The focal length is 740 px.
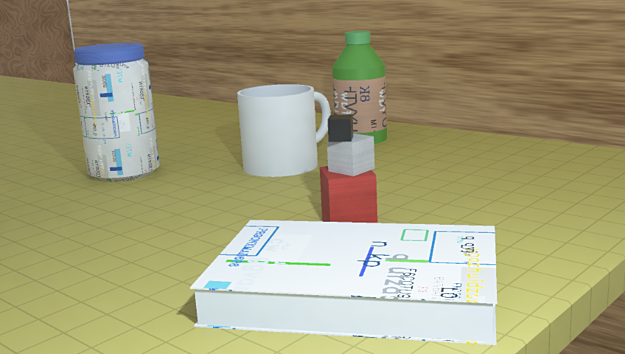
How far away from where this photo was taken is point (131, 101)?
0.754 m

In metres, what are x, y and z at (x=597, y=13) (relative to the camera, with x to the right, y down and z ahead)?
(0.382, -0.219, 0.989)

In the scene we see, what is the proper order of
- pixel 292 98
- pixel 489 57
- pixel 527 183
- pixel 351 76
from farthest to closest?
pixel 489 57 > pixel 351 76 > pixel 292 98 > pixel 527 183

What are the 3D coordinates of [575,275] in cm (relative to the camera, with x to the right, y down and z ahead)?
(17.4, 6.5, 49.0)

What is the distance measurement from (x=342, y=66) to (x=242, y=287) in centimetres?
47.0

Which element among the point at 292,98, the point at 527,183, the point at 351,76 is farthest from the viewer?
the point at 351,76

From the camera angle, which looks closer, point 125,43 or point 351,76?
point 125,43

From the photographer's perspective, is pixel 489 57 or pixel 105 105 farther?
pixel 489 57

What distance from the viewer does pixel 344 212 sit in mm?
583

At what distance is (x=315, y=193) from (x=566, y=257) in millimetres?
254

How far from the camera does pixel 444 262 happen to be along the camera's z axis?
45.6cm

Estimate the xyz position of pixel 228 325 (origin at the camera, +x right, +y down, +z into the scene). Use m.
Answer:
(-0.051, 0.089, 0.444)

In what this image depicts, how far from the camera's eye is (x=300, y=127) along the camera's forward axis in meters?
0.755

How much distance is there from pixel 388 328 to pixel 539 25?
2.456 feet

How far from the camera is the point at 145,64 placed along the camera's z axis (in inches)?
30.20

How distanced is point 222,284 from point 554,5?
764 millimetres

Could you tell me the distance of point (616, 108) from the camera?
39.46 inches

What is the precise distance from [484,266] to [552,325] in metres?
0.051

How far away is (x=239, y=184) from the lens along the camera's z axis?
0.742m

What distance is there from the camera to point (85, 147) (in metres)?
0.774

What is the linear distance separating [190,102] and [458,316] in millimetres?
883

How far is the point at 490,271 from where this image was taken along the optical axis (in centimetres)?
43.9
